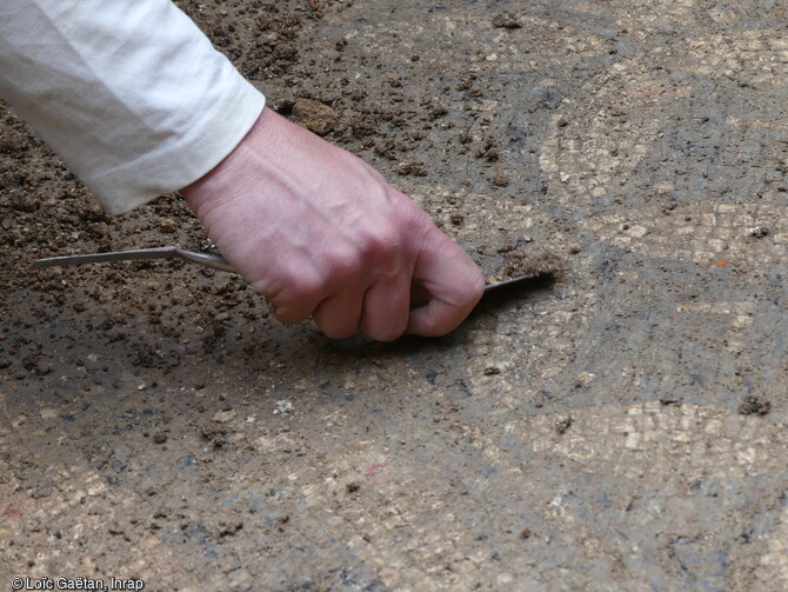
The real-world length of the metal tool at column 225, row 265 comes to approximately 0.245 metres.
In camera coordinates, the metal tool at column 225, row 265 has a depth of 0.694 metres.
